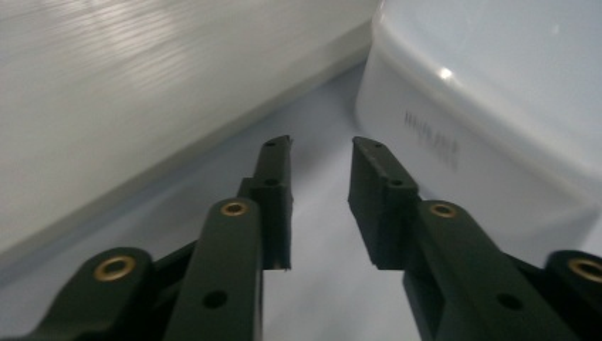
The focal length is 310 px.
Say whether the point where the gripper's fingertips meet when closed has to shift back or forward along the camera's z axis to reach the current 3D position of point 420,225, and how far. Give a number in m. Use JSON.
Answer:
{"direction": "back", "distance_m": 0.039}

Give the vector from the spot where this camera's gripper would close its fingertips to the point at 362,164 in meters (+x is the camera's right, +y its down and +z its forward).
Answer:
(0.010, -0.004, -0.012)

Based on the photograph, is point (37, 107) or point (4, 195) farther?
point (37, 107)

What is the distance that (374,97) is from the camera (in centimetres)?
17.0

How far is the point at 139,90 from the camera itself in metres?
0.154

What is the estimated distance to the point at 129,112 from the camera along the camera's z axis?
147 millimetres

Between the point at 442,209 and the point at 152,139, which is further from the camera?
the point at 152,139

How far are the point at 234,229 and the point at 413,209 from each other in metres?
0.045

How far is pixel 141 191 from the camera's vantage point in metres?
0.137

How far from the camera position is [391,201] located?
0.080 metres

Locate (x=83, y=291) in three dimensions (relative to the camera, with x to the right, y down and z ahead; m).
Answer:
(-0.039, 0.022, 0.054)

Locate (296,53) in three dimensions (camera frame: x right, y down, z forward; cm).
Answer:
(-0.3, -6.7, 17.5)

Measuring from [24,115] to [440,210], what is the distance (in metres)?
0.180

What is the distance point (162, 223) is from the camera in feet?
0.446

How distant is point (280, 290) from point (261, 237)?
0.059 metres

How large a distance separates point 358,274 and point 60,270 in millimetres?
122

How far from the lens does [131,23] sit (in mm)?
179

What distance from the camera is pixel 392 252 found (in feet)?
0.280

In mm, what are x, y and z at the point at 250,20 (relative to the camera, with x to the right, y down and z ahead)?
(-31, -91, 187)

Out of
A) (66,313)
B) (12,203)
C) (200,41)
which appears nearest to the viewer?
(66,313)

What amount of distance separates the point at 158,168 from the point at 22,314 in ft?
0.236

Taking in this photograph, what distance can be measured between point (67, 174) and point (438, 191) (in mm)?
171

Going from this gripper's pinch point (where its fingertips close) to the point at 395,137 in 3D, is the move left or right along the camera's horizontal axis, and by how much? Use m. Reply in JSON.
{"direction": "right", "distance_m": 0.040}

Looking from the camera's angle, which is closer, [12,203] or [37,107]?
[12,203]

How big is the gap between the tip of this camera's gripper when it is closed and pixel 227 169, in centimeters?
6.1

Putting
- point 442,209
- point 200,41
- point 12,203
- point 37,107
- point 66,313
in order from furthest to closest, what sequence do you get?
point 200,41
point 37,107
point 12,203
point 442,209
point 66,313

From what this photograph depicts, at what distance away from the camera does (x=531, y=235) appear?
0.453 ft
